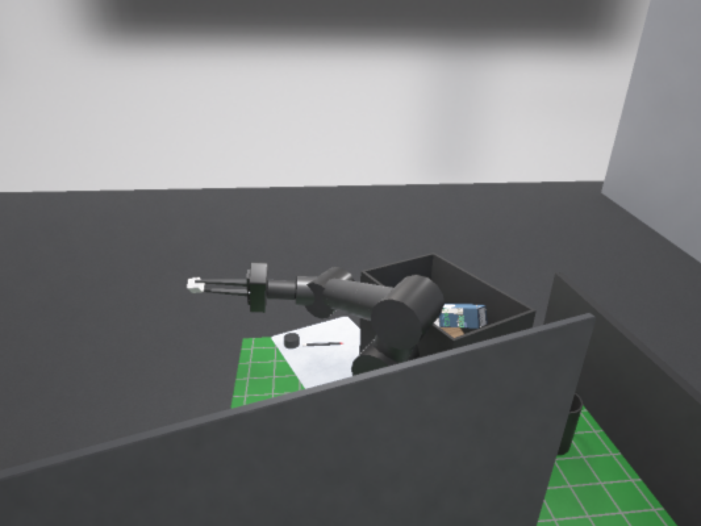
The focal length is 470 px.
Measured from the camera, the spot at pixel <362, 328> sits behind the spot at pixel <424, 288> by 14 in.
The spot at pixel <520, 451> appears at a camera distance of 17 in.
As the crow flies, the spot at pixel <520, 451> to the spot at pixel <122, 483> is 13 in.
The photo places the spot at pixel <483, 376> at a depth of 14 in.
Of the spot at pixel <274, 310> and the spot at pixel <233, 496>, the one nearer the lens is the spot at pixel <233, 496>.
